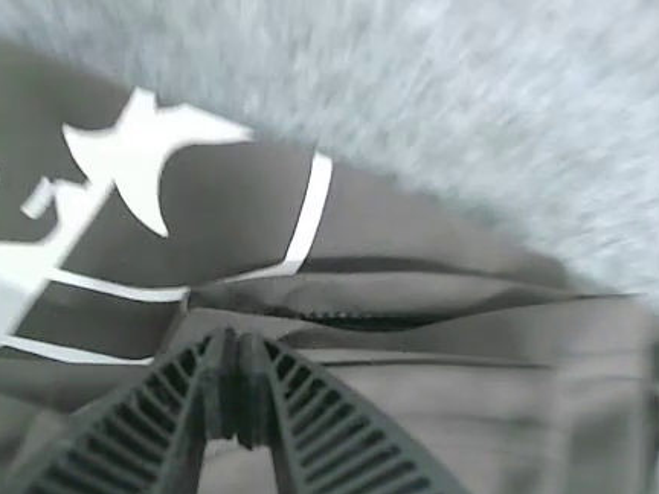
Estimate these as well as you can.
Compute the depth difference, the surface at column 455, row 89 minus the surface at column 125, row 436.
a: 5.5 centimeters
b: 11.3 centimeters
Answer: b
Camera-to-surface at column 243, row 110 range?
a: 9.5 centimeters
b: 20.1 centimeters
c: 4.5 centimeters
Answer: b
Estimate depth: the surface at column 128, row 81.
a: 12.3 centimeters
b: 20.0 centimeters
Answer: b
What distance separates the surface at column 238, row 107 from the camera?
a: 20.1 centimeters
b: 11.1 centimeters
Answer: a
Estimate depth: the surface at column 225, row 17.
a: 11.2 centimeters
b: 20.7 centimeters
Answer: b
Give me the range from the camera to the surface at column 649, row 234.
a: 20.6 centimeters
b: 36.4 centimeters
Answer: a
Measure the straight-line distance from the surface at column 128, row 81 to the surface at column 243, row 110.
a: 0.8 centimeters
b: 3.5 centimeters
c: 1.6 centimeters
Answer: b
